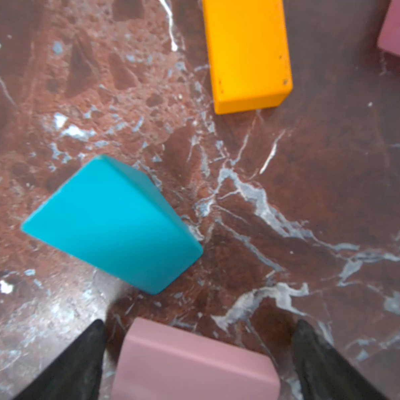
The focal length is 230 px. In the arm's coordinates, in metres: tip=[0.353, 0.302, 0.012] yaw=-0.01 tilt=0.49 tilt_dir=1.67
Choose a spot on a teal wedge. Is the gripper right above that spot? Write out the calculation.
Teal wedge: at (113, 225)
Where the gripper would land: (193, 330)
Offset right in the picture ≈ -0.023 m
Offset up in the picture ≈ 0.044 m
Picture right, in the arm's axes = (cos(yaw), sin(yaw)) = (cos(-0.01), sin(-0.01)) = (1.000, -0.010)
Picture up, in the arm's axes = (-sin(yaw), cos(yaw)) = (0.010, 1.000)
Move = offset right × picture right + offset up × picture up = -0.023 × (1.000, -0.010) + 0.044 × (0.010, 1.000) = (-0.023, 0.044) m
Target = tip + move = (0.353, 0.302) + (-0.023, 0.044) = (0.330, 0.346) m
Length of the move = √((-0.023)² + 0.044²) = 0.050 m
Lined up (within 0.02 m)? 0.050 ≥ 0.02, so no
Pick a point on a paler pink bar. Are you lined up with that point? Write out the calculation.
Paler pink bar: at (196, 363)
Where the gripper would land: (193, 330)
Offset right in the picture ≈ 0.001 m
Offset up in the picture ≈ -0.007 m
Picture right, in the arm's axes = (cos(yaw), sin(yaw)) = (cos(-0.01), sin(-0.01)) = (1.000, -0.010)
Picture up, in the arm's axes = (-sin(yaw), cos(yaw)) = (0.010, 1.000)
Move = offset right × picture right + offset up × picture up = 0.001 × (1.000, -0.010) + (-0.007) × (0.010, 1.000) = (0.001, -0.007) m
Target = tip + move = (0.353, 0.302) + (0.001, -0.007) = (0.354, 0.295) m
Length of the move = √(0.001² + (-0.007)²) = 0.007 m
Lined up (within 0.02 m)? 0.007 < 0.02, so yes
